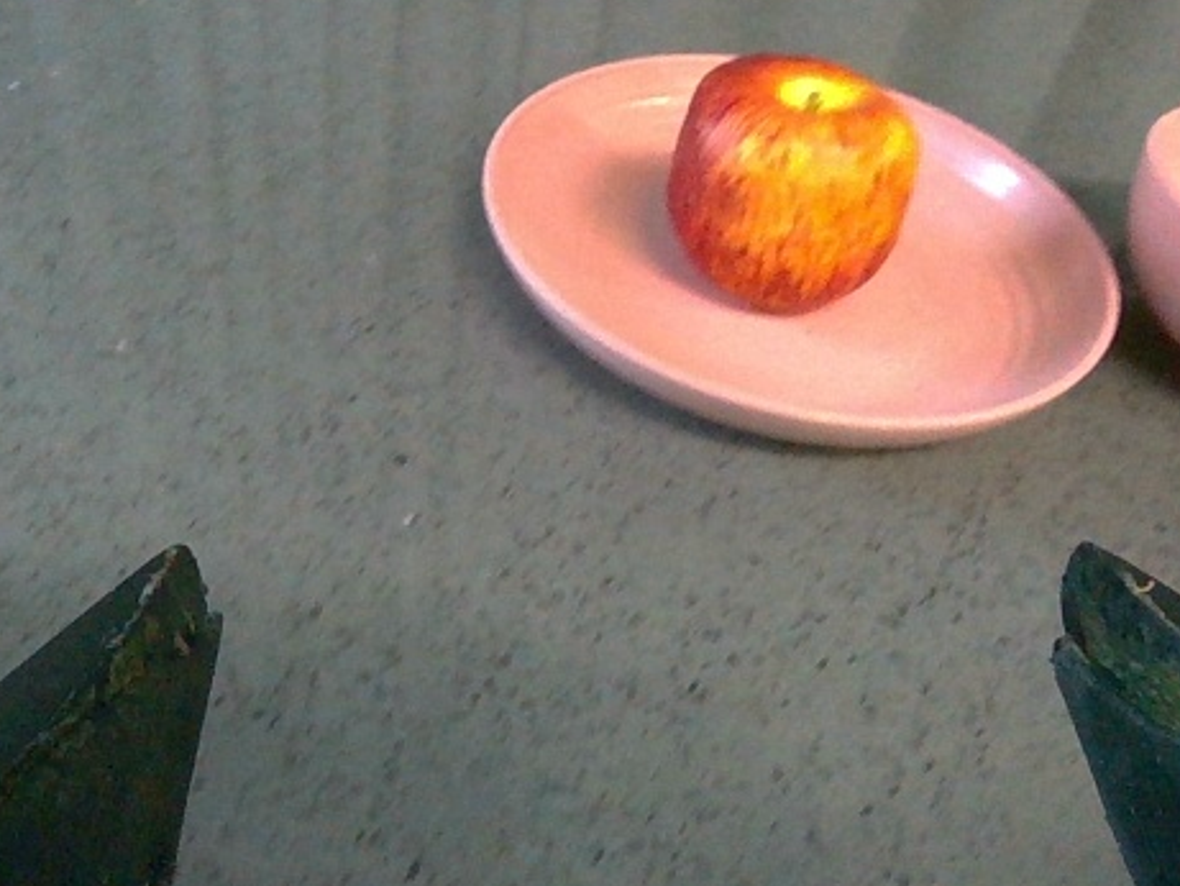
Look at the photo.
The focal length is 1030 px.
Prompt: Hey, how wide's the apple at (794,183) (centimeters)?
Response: 6.7 cm.

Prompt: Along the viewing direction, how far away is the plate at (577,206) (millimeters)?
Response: 340 mm.

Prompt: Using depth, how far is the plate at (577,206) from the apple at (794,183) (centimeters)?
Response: 8.8 cm.

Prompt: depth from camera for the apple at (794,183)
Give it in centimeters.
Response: 27.1 cm.

